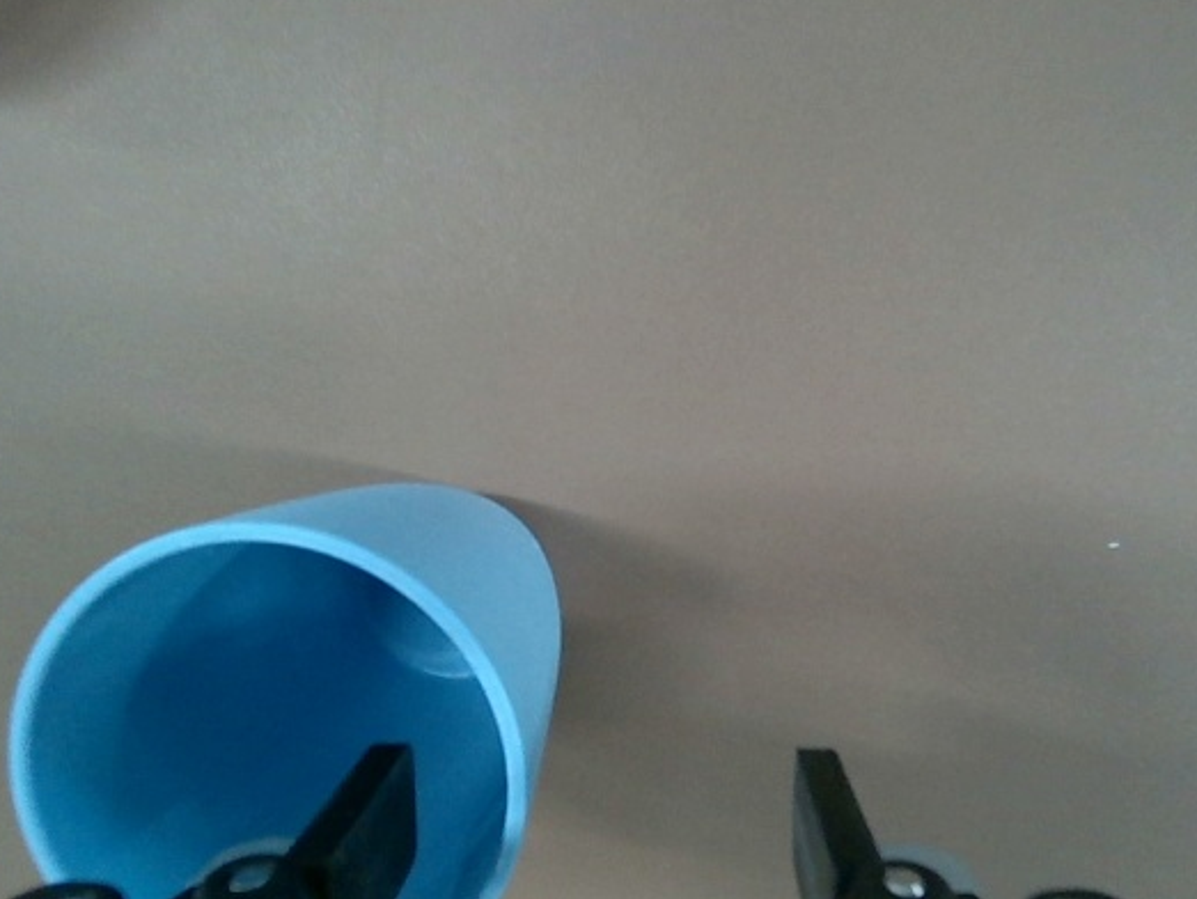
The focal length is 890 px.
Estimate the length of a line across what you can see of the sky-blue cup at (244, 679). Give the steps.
Real size ~ 7.5 cm
Edge pixels: (63, 604), (529, 797)
Size in pixels = sqrt((529 - 63)**2 + (797 - 604)**2) = 504 px
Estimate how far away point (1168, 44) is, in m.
0.215
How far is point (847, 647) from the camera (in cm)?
23.8
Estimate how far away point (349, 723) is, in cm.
21.2
